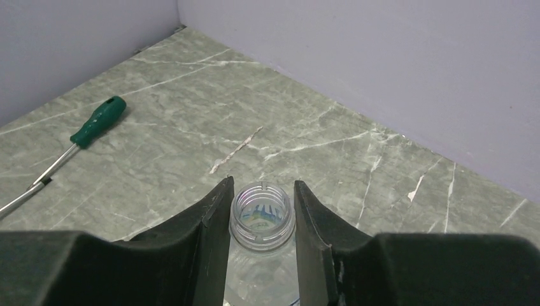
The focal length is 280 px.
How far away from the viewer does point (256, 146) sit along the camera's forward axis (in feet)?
1.265

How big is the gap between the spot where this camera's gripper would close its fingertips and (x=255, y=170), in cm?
21.4

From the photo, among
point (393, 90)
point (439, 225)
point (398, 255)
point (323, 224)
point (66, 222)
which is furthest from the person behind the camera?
point (393, 90)

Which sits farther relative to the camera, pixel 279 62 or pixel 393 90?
pixel 279 62

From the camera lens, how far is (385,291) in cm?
3.2

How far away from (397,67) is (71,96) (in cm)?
48.1

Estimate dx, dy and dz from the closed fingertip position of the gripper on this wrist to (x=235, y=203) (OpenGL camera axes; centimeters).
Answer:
(-1.4, -0.6, 1.4)

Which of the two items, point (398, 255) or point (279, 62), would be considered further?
point (279, 62)

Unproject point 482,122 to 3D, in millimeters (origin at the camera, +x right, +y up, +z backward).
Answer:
(257, 37, -338)

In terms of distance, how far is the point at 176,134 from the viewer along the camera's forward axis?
390mm

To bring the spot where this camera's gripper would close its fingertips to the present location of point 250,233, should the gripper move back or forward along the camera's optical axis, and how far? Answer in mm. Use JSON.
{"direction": "back", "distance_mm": 19}

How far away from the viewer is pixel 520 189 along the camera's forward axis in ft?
1.175

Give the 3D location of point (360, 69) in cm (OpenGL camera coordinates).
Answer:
(12.2, 11.8, -39.4)

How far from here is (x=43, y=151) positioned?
36.1cm

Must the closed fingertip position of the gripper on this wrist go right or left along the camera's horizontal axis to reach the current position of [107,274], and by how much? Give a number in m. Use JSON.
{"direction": "left", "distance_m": 0.021}

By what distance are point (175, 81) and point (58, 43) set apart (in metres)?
0.171

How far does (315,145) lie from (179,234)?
330 millimetres

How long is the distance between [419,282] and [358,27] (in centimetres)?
38.7

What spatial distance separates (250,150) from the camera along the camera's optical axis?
0.380 meters

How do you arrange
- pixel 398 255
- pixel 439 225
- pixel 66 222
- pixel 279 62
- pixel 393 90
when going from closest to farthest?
pixel 398 255 → pixel 66 222 → pixel 439 225 → pixel 393 90 → pixel 279 62

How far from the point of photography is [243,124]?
1.339ft

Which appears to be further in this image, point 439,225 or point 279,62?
point 279,62

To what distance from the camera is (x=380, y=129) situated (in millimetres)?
418

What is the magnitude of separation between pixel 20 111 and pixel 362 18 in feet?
1.658

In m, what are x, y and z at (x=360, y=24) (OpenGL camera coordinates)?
(0.111, 0.165, -0.356)

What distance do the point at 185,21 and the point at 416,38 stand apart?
43.9 cm

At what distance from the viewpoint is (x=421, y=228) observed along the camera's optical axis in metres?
0.327
